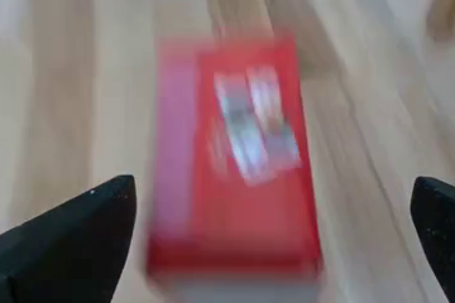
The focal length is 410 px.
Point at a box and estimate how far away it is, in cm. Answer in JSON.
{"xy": [235, 263], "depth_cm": 8.7}
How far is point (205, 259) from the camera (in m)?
0.089
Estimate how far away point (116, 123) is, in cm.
27.1
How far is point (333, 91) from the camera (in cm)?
26.8
